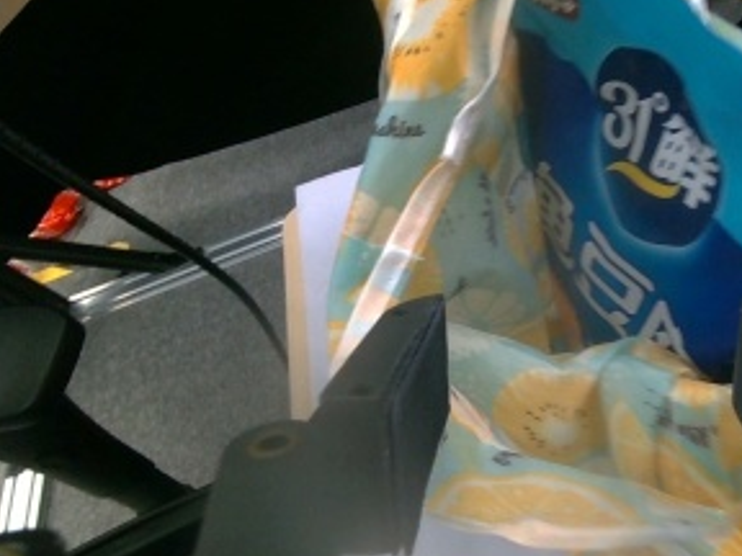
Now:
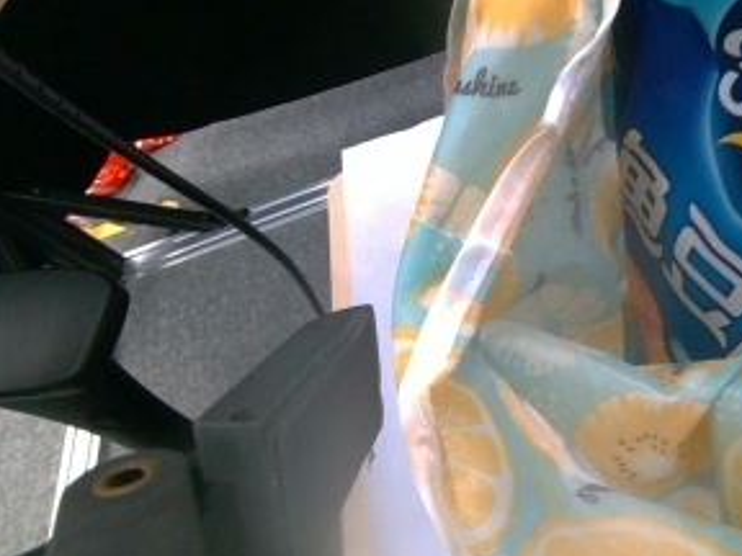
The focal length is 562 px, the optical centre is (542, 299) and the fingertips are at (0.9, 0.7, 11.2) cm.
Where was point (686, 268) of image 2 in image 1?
[591, 276]
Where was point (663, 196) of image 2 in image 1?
[569, 217]
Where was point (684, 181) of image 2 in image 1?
[583, 203]
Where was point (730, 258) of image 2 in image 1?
[622, 265]
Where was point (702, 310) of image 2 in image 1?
[606, 311]
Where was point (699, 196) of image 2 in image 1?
[596, 215]
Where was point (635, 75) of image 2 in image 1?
[541, 117]
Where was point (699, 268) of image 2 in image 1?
[601, 276]
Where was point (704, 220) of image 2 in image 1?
[601, 234]
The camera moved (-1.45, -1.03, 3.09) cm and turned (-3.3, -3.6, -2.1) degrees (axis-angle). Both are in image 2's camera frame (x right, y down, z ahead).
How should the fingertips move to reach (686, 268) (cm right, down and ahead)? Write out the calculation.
Match in image 1: (591, 276)
Lens distortion: small
Corrected for the turn = (591, 276) rotated by (3.3, 3.6, 2.1) degrees = (629, 246)
Disparity in x = 629 - 686 = -57 px
Pixels from centre = 629 - 542 = 87 px
Depth = (focal length * move right - pixels from centre * move ahead) / disparity = (562 * (-1.45) - 87 * 3.09) / (-57) = (-814.9 - 268.83) / (-57) = -1083.73 / (-57) = 19.0 cm
Right of the camera = (x - centre x) * depth / focal length = (686 - 542) * 19.0 / 562 = 4.9 cm
Down from the camera = (y - centre y) * depth / focal length = (268 - 299) * 19.0 / 562 = -1.0 cm
Offset = (right, down, depth) - fingertips = (4.9, -1.0, 19.0) - (0.9, 0.7, 11.2) = (4.0, -1.7, 7.8) cm
Between the fingers? no
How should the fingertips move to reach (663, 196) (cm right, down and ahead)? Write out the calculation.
Match in image 1: (569, 217)
Lens distortion: small
Corrected for the turn = (569, 217) rotated by (3.3, 3.6, 2.1) degrees = (609, 185)
Disparity in x = 609 - 663 = -54 px
Pixels from centre = 609 - 542 = 67 px
Depth = (focal length * move right - pixels from centre * move ahead) / disparity = (562 * (-1.45) - 67 * 3.09) / (-54) = (-814.9 - 207.03) / (-54) = -1021.93 / (-54) = 18.9 cm
Right of the camera = (x - centre x) * depth / focal length = (663 - 542) * 18.9 / 562 = 4.1 cm
Down from the camera = (y - centre y) * depth / focal length = (196 - 299) * 18.9 / 562 = -3.5 cm
Offset = (right, down, depth) - fingertips = (4.1, -3.5, 18.9) - (0.9, 0.7, 11.2) = (3.2, -4.2, 7.7) cm
Between the fingers? no
